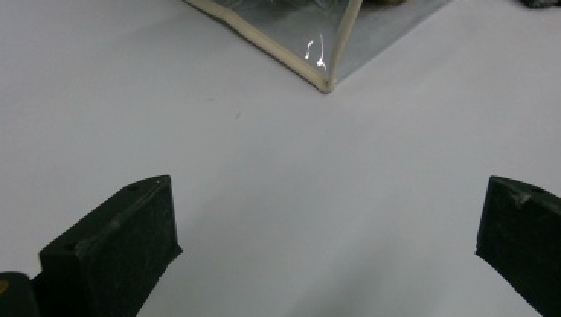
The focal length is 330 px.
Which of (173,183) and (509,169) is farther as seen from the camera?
(509,169)

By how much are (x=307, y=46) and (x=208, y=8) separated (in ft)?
0.299

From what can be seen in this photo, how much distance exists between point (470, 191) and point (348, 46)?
0.500ft

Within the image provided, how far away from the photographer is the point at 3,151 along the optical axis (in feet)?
0.625

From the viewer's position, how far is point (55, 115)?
209 millimetres

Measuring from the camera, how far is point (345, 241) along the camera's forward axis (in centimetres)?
17.7

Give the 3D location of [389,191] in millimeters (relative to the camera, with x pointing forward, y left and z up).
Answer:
(198, -67, -20)

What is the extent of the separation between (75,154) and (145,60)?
8.8 centimetres

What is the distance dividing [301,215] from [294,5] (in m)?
0.213

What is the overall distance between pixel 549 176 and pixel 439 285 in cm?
12.6

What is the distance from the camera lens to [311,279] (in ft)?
0.534

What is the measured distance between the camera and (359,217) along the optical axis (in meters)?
0.186

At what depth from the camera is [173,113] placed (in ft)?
0.717

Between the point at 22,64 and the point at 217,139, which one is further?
the point at 22,64

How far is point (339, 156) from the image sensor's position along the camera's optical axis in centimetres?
21.1

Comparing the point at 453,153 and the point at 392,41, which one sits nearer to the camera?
the point at 453,153

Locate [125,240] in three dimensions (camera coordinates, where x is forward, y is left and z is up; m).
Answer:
(0.071, 0.033, -0.017)

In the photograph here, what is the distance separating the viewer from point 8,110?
20.8 cm

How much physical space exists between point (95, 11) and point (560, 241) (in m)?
0.323

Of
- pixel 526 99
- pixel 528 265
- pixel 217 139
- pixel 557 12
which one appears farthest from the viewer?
pixel 557 12

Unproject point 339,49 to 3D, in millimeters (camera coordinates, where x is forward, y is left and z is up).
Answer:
(235, -42, 77)

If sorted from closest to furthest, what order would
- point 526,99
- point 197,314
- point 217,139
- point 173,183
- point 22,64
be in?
1. point 197,314
2. point 173,183
3. point 217,139
4. point 22,64
5. point 526,99

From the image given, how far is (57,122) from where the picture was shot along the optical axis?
0.675 feet
